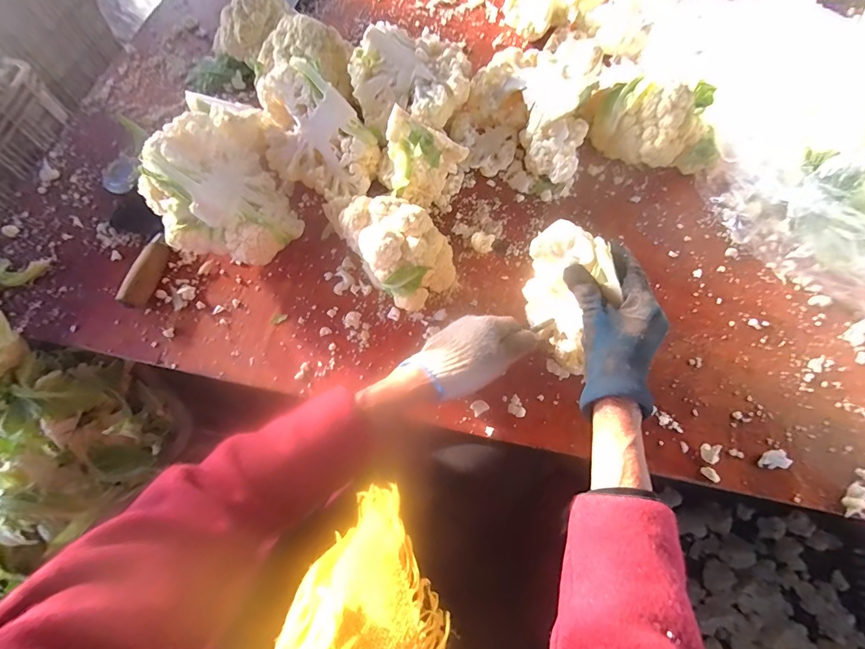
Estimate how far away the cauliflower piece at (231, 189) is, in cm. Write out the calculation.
Endpoints: (220, 99), (220, 256)
Real size ≈ 18.9 cm
Size in pixels = 256 - 99 = 157 px
Focal length ≈ 400 px
Depth = focal length * real size / size in pixels = 400 * 18.9 / 157 = 48.2 cm
